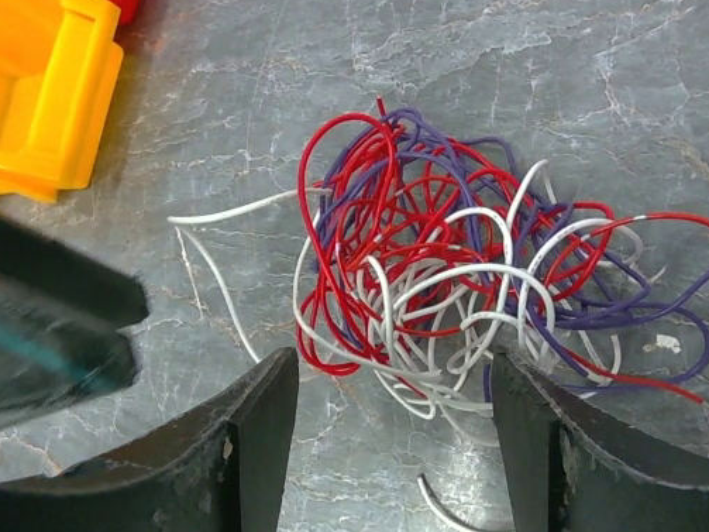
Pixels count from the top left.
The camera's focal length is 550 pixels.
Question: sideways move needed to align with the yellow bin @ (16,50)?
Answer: 26.7 cm to the left or so.

